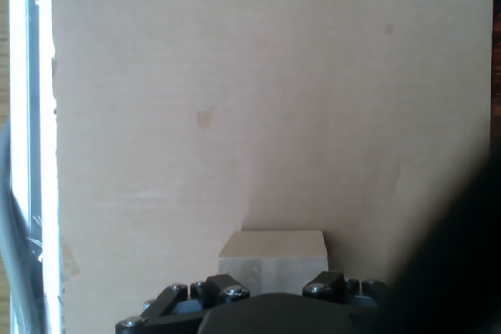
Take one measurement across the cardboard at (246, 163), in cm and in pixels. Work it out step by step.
Real size ≈ 27.6 cm
Edges: (58, 163), (466, 163)
Size in pixels = 466 − 58 = 408 px
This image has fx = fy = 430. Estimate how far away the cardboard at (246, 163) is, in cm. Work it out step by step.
Distance from the camera = focal length × real size ÷ size in pixels = 430 × 27.6 ÷ 408 = 29.1 cm
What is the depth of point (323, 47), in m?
0.283
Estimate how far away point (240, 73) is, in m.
0.288
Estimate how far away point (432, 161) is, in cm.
28.4
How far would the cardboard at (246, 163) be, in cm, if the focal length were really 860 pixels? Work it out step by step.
Distance from the camera = focal length × real size ÷ size in pixels = 860 × 27.6 ÷ 408 = 58.2 cm
